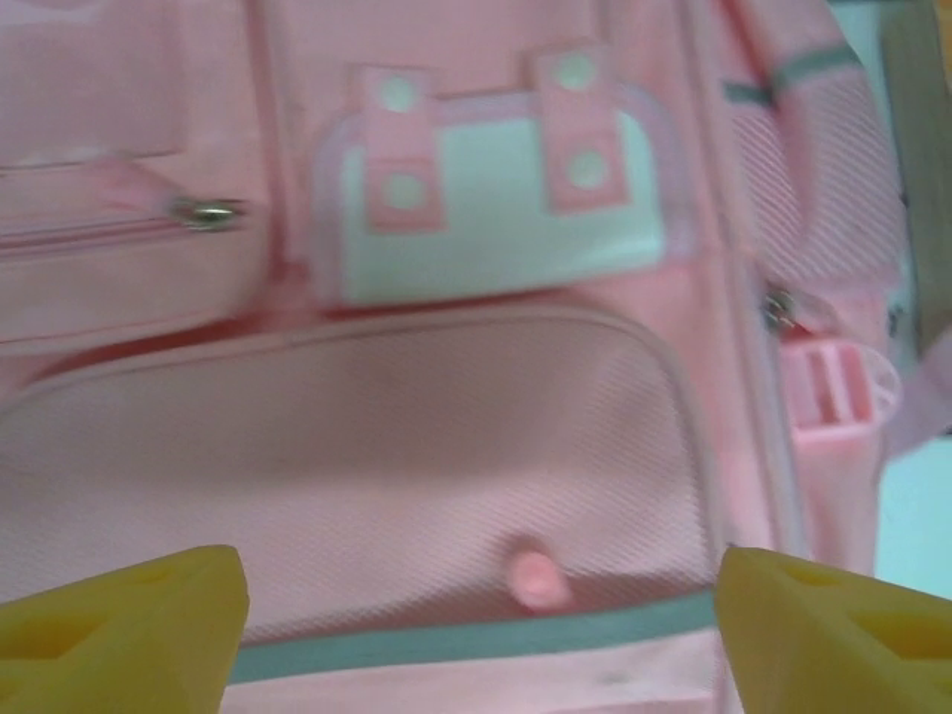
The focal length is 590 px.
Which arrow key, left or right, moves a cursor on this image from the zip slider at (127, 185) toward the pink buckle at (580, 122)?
Right
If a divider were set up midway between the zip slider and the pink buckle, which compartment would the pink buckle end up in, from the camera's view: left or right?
Right
